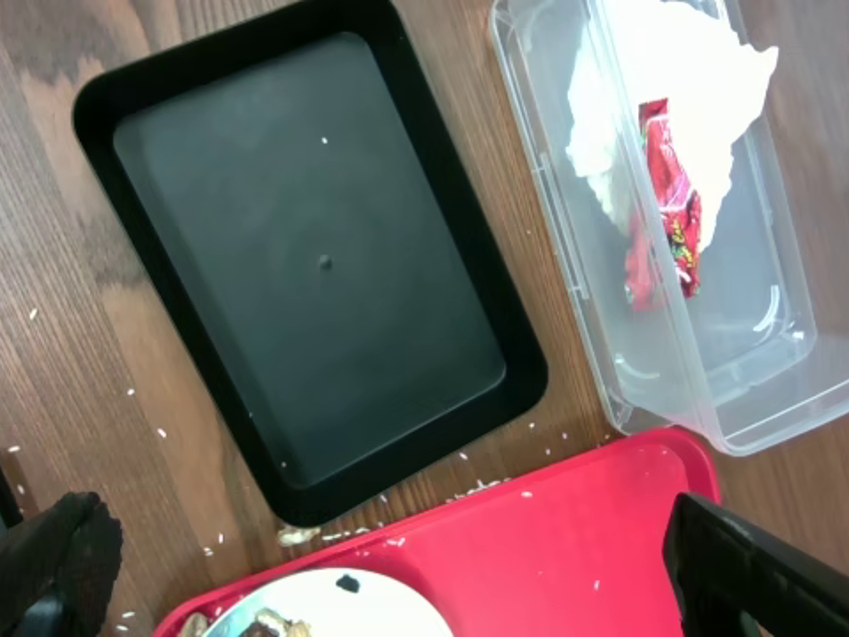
Check the distance from my fingertips to the black tray near (267, 142). Around 29.6 centimetres, I'd say.
Which way in the onboard image, up or down, gets the tool pointing at the red tray near (529, 558)? It's down.
Would the gripper still be short of the red tray near (529, 558) after advancing 54 centimetres in the direction it points? no
Please say if the red tray near (529, 558) is on the left or right of the tool. Going by the photo, right.
